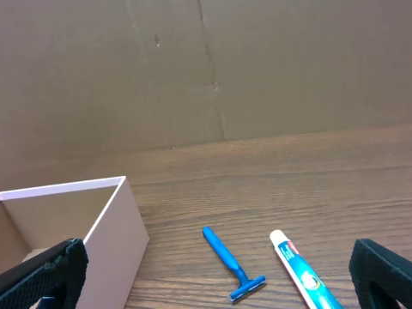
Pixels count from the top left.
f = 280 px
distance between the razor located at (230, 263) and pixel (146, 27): 18.6 inches
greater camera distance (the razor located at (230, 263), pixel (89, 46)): pixel (89, 46)
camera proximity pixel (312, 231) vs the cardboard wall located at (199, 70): pixel (312, 231)
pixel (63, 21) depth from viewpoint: 22.6 inches
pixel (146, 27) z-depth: 21.8 inches
